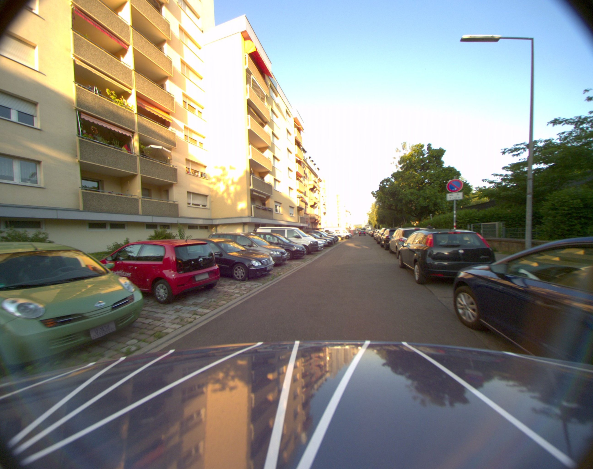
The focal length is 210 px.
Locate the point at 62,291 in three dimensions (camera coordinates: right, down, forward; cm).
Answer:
(-365, 85, 323)

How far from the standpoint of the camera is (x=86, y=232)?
37.6 feet

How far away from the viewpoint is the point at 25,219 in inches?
354

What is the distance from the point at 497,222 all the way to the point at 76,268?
19789 millimetres

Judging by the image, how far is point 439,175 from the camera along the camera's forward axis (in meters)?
26.7

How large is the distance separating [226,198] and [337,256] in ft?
38.3

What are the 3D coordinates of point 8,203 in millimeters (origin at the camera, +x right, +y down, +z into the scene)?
(-12482, -1435, 8989)

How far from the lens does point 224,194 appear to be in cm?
1938

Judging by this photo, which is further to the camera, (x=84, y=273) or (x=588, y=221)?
(x=588, y=221)

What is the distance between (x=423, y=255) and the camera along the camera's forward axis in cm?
531

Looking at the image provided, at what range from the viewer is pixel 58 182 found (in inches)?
410

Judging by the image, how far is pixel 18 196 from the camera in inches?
364

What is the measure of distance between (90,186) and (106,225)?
19.2ft

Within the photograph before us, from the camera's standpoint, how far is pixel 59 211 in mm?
10430

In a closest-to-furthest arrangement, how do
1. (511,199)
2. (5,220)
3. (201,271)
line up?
(201,271) → (5,220) → (511,199)

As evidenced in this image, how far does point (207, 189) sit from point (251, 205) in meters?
4.41

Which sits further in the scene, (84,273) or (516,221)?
(516,221)

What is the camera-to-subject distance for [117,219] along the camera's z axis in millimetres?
12131

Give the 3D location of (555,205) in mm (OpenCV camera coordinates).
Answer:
(9445, -1151, 7642)

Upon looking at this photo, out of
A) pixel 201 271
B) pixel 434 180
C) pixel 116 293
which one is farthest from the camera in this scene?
pixel 434 180

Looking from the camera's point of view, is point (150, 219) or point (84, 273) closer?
point (84, 273)

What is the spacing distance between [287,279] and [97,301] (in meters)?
5.72

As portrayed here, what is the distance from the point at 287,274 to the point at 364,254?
7.05 metres
